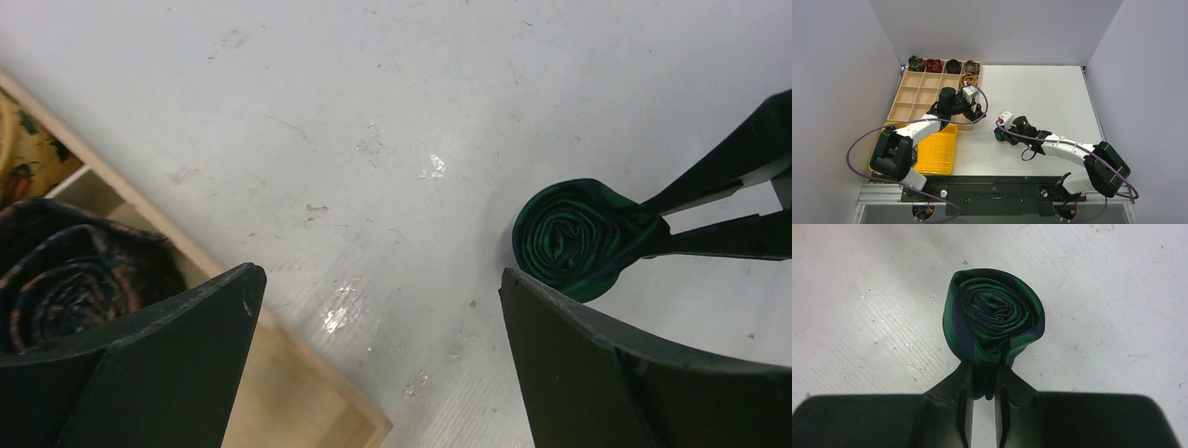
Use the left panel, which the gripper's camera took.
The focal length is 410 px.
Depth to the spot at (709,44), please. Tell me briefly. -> 37.6 centimetres or so.
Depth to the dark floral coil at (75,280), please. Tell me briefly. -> 21.6 centimetres or so.
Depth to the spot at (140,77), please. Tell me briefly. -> 30.1 centimetres or so.
